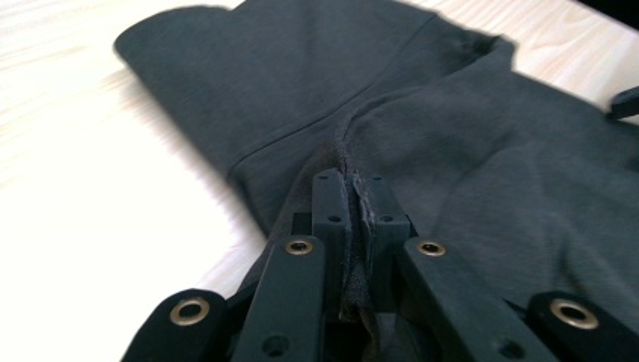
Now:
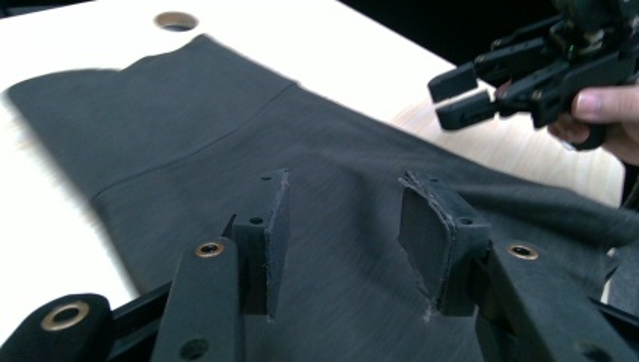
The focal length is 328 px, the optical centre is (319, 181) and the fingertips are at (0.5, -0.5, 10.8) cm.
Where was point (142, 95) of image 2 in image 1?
[260, 38]
